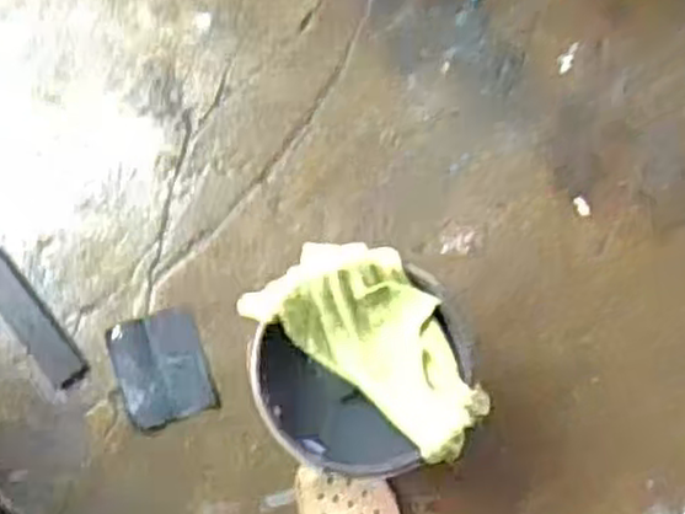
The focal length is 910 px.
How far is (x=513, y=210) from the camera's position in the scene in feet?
3.948

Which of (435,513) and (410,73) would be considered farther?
(410,73)

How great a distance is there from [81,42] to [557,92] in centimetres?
66.2

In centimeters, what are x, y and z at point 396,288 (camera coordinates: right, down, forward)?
(5.7, 3.3, 97.1)

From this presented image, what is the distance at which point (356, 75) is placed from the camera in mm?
1254

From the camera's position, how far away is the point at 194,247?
1206 millimetres

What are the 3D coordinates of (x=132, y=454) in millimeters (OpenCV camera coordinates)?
(-270, 253, 1162)

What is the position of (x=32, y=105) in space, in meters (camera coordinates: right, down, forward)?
(-0.427, -0.209, 1.242)

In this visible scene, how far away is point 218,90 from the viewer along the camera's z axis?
1242 mm

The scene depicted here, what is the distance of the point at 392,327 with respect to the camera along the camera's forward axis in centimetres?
98.1

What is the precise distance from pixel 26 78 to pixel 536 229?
724mm

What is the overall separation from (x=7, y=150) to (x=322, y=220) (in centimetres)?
44.1

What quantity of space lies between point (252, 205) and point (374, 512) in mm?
424

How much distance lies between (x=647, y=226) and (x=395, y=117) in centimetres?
38.1

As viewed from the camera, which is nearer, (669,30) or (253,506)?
(253,506)

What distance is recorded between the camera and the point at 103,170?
123.2 centimetres

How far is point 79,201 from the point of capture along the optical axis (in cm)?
122.4

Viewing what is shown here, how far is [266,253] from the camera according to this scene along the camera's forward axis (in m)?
1.202

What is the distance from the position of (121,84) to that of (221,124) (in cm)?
15.3

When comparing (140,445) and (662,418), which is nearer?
(140,445)

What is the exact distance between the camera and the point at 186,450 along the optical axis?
45.97 inches
